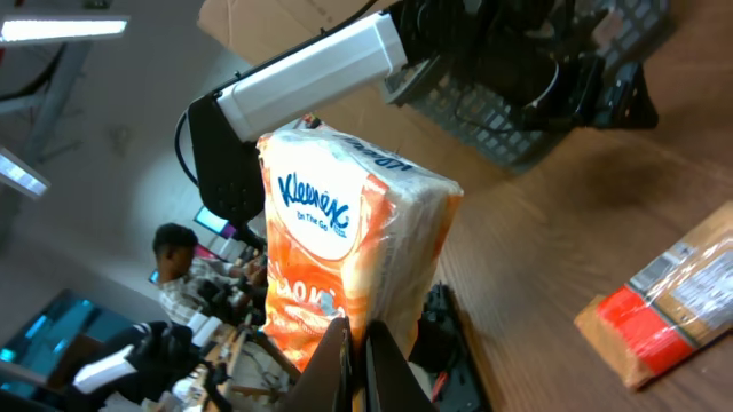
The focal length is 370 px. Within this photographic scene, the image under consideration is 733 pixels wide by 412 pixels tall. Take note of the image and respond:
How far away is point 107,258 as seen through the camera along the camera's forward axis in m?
5.012

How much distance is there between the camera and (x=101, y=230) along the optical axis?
4940 mm

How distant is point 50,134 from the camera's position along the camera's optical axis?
4.602m

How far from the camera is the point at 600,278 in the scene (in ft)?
1.454

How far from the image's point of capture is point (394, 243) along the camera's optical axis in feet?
0.286

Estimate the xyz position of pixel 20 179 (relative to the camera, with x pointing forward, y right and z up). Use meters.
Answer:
(4.289, -4.001, 0.294)

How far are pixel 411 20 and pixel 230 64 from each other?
4874mm

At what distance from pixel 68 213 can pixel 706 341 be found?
615.0 cm

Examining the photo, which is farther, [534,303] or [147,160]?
[147,160]

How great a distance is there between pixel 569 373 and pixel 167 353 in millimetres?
1205

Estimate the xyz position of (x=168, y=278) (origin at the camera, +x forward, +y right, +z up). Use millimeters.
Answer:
(2436, -1281, -491)

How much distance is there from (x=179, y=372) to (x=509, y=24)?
135.2cm

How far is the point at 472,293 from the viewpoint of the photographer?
61.6 centimetres

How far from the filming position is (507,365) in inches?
18.74

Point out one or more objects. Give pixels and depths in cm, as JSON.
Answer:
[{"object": "orange Kleenex tissue pack", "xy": [343, 218], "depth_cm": 9.2}, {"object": "long pasta packet", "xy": [671, 303], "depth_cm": 33.7}]

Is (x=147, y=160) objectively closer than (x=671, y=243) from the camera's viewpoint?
No

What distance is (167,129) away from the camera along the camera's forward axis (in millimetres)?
4729
